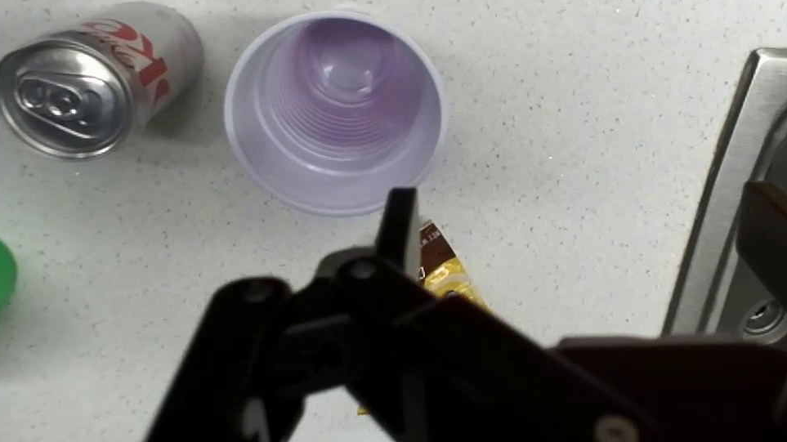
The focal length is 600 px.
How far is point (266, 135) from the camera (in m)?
0.28
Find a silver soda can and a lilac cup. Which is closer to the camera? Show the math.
Silver soda can: at (86, 83), depth ≈ 25.2 cm
Lilac cup: at (336, 112), depth ≈ 35.3 cm
Comparison: 25.2 < 35.3
Answer: silver soda can
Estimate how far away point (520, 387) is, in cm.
7.8
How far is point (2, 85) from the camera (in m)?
0.25
